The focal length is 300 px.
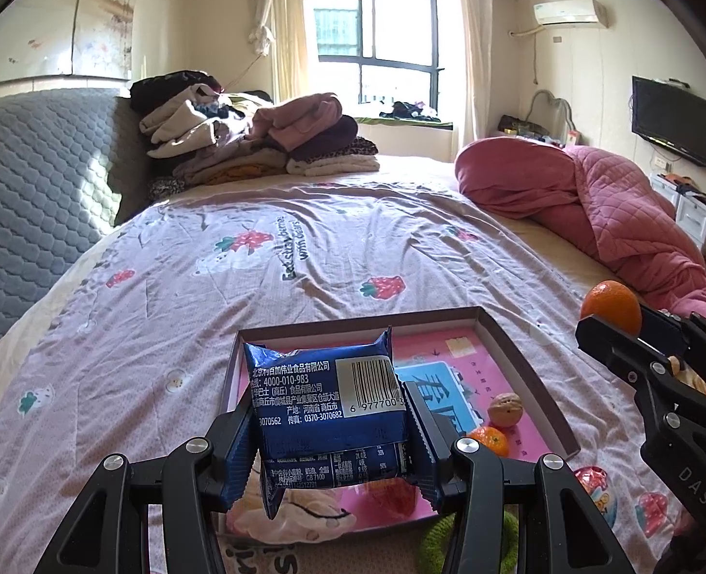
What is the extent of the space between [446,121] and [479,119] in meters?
0.421

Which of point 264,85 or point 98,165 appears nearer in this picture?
point 98,165

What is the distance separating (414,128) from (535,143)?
2.177 m

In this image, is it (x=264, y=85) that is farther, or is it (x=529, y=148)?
(x=264, y=85)

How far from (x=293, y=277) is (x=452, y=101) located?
10.101ft

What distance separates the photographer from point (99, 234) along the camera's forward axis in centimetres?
68.7

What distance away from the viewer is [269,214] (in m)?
0.676

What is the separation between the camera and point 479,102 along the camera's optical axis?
231.2 centimetres

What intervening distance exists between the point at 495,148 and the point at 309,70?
203.2 cm

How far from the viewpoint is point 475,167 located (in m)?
0.803

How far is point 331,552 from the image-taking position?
5.85 inches

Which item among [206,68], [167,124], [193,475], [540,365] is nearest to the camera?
[193,475]

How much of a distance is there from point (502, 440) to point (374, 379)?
17.2cm

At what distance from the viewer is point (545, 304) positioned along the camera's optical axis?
0.412 m

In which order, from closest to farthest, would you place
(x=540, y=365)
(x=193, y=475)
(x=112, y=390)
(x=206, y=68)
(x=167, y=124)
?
(x=193, y=475)
(x=112, y=390)
(x=540, y=365)
(x=167, y=124)
(x=206, y=68)

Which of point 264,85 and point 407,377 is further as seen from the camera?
point 264,85

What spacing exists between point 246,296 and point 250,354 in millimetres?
328

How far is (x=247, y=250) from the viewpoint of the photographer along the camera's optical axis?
53.0cm

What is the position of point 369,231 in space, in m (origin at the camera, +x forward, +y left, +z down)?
(0.603, -0.034, -0.112)

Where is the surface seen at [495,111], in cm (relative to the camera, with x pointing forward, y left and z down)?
(249.7, -151.4, -187.1)

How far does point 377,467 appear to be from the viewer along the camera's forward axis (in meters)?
0.083

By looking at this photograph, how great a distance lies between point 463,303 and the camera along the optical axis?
41.6cm

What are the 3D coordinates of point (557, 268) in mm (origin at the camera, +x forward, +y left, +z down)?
(527, -433, -47)
